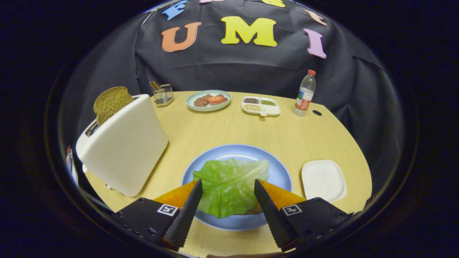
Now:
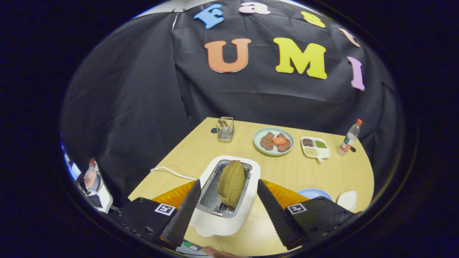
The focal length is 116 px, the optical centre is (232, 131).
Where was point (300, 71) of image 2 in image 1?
[246, 41]
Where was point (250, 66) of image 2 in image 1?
[198, 43]
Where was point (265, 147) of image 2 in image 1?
[196, 105]
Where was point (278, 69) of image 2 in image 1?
[224, 41]
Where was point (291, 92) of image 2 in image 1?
[236, 60]
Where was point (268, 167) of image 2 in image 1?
[193, 123]
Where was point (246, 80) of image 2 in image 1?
[192, 54]
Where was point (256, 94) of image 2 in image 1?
[201, 65]
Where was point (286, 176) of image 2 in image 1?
[212, 130]
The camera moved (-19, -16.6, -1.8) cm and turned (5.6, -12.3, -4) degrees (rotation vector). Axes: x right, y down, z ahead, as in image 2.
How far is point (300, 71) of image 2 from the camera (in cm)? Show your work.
In image 1: (246, 41)
Lens distortion: too large to triangulate
Depth by eye ≈ 54.7 cm
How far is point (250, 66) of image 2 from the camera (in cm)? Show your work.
In image 1: (198, 43)
Lens distortion: too large to triangulate
Depth by eye ≈ 63.2 cm
